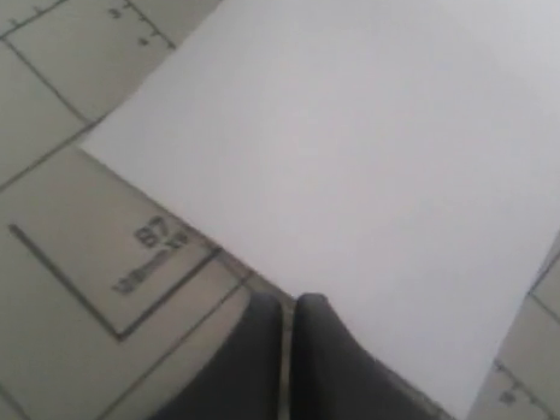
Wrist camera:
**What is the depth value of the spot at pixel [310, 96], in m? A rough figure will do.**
about 0.15 m

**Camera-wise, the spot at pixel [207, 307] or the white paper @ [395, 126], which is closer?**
the spot at pixel [207, 307]

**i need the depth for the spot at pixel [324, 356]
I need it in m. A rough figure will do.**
about 0.09 m

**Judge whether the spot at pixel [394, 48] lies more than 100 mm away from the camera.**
yes

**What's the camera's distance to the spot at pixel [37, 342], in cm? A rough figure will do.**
about 12 cm

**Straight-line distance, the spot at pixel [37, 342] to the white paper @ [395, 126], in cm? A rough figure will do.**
about 10 cm

